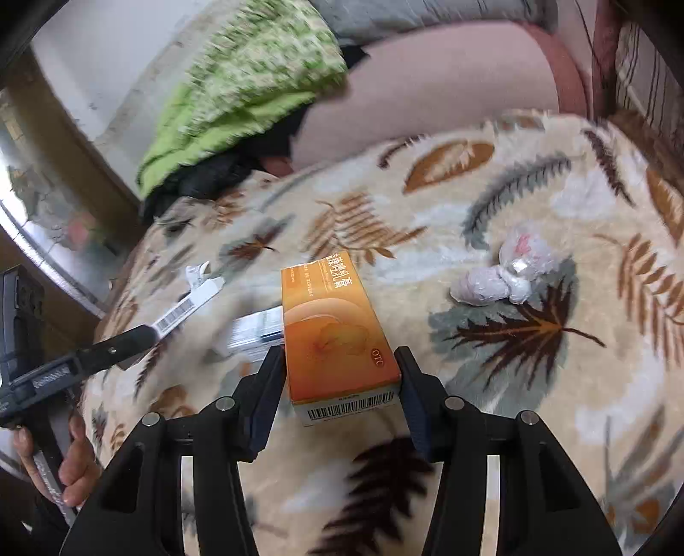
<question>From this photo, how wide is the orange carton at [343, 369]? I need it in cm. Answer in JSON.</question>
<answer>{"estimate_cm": 4.5}</answer>
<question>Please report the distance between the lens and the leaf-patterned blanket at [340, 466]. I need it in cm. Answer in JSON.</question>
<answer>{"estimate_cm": 16.0}</answer>
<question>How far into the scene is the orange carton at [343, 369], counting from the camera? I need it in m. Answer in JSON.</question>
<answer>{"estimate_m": 0.106}</answer>
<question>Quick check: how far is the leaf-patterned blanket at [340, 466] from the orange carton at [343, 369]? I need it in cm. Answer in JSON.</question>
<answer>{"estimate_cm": 11.2}</answer>
